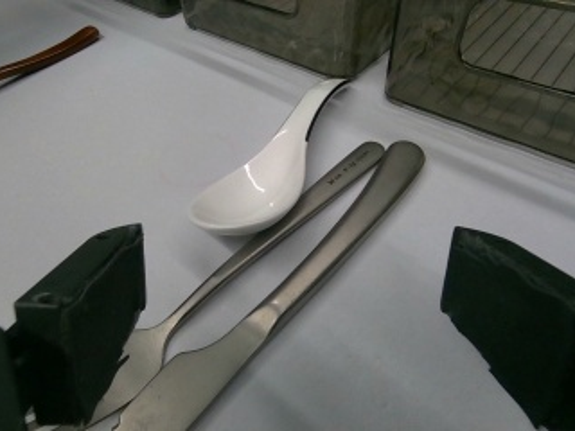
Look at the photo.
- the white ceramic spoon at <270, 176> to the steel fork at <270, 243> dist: 36 mm
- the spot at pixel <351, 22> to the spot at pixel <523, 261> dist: 169 mm
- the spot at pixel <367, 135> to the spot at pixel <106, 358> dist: 163 mm
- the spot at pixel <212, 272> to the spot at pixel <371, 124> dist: 114 mm
